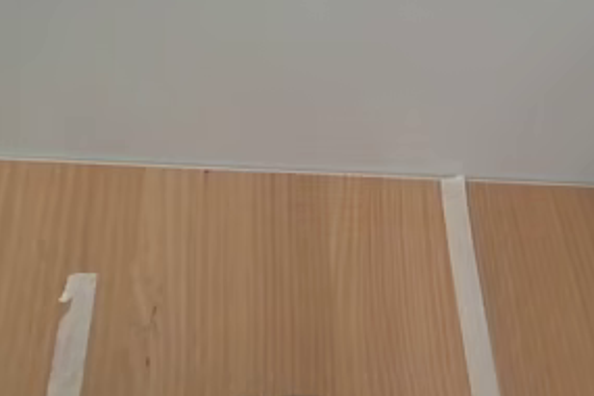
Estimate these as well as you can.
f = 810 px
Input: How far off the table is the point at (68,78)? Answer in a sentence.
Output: Its height is 53 mm.
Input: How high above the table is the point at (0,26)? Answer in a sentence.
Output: It's 79 mm up.
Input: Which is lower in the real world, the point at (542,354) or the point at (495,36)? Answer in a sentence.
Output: It's the point at (542,354).
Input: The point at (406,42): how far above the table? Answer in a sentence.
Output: It's 84 mm up.
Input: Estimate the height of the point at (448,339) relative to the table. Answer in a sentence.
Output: It's 0 mm up.
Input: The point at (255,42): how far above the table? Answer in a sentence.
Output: Its height is 79 mm.
